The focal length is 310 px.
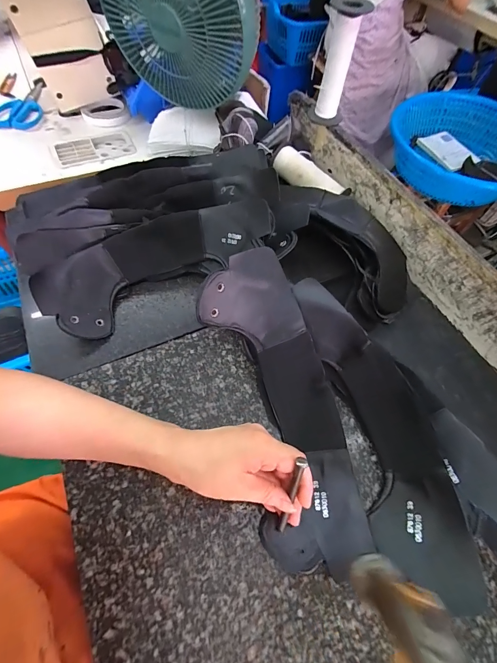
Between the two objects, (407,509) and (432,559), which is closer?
(432,559)

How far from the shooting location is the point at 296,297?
1.125ft

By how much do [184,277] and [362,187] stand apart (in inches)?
13.35

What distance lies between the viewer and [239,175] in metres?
0.392

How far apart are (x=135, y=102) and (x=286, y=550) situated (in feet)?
2.713

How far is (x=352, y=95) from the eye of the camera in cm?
139.7

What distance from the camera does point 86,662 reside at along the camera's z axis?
0.287 m

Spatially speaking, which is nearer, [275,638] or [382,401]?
[275,638]

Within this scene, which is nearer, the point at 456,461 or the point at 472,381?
the point at 456,461

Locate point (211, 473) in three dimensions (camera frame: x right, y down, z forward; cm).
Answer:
(-3.1, 11.9, 26.3)

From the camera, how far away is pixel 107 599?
0.874ft

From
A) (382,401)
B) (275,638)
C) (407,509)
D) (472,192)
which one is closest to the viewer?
(275,638)

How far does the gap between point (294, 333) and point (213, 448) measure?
0.150m

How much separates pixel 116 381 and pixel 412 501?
0.329 metres

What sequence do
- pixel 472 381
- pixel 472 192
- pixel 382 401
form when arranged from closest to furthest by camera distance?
pixel 382 401
pixel 472 381
pixel 472 192

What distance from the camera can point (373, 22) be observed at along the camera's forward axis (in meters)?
1.253

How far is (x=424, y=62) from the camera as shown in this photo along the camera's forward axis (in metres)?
1.416

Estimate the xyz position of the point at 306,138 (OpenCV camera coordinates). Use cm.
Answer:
(11.2, -37.4, 60.3)

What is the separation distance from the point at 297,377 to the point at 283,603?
0.201 meters

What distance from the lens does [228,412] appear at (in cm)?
35.1

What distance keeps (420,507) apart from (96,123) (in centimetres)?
88.6

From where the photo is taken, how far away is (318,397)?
13.59 inches

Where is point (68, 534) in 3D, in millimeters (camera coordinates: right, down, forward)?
(-207, 234, 362)
